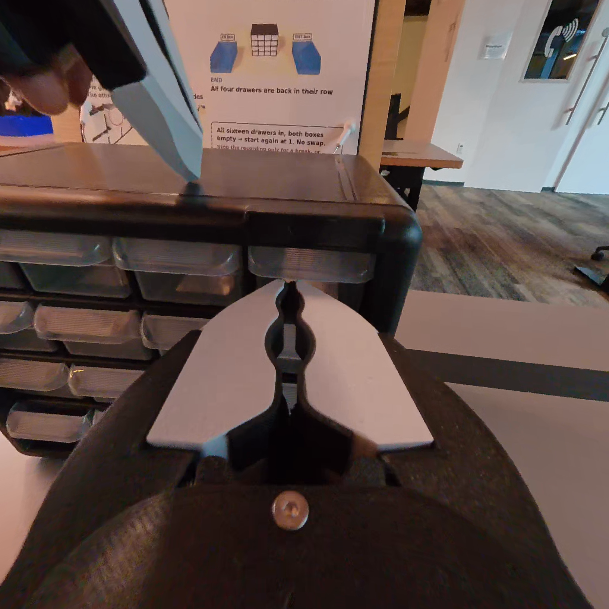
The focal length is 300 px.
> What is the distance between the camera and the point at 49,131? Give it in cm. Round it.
roughly 195 cm
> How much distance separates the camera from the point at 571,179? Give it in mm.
roughly 3977 mm
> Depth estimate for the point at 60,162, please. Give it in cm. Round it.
roughly 17 cm
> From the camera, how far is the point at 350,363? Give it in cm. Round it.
roughly 9 cm
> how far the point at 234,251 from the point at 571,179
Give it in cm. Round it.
roughly 537 cm
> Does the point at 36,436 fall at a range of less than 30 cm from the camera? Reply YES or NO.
YES
